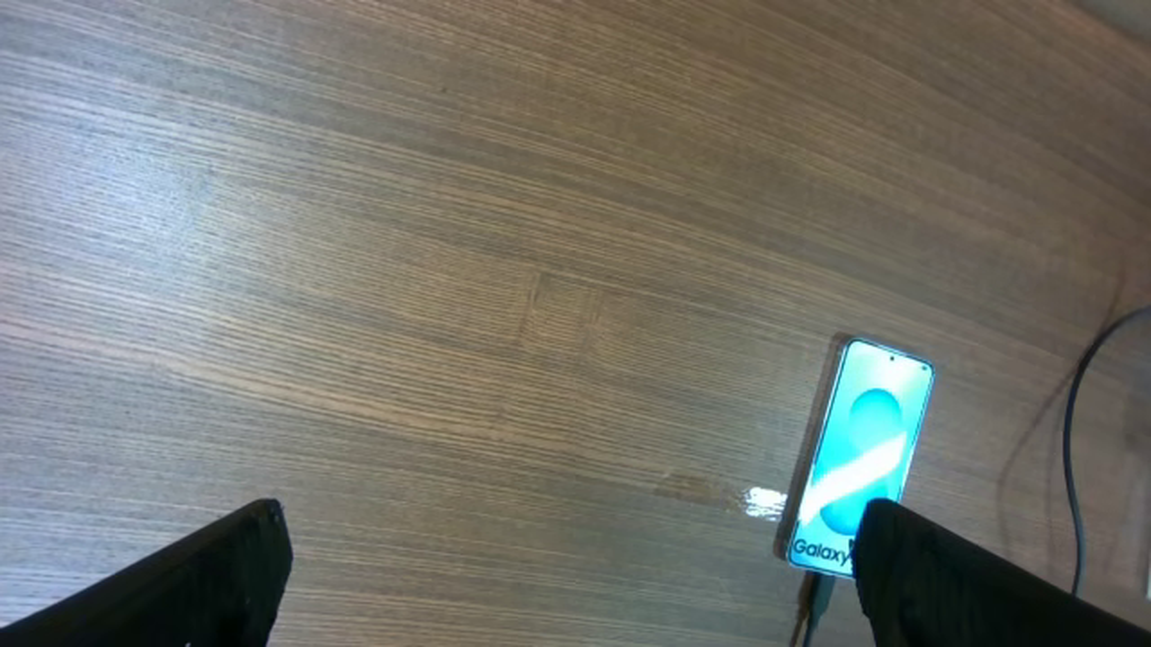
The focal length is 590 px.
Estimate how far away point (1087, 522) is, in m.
0.426
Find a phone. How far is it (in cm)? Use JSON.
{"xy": [882, 387], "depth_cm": 36.6}
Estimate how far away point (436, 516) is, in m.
0.307
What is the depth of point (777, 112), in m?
0.348
